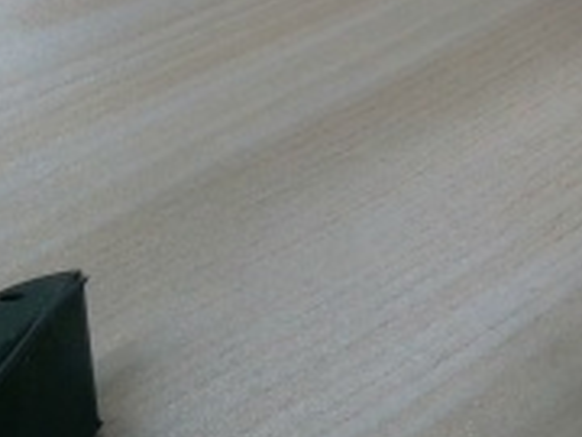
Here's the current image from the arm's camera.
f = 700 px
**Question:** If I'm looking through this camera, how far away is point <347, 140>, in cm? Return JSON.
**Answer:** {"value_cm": 14}

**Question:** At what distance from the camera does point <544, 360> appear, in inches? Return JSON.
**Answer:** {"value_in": 5}

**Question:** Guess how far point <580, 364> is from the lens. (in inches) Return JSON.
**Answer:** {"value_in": 5}

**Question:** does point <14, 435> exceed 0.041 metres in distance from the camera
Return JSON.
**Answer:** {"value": true}

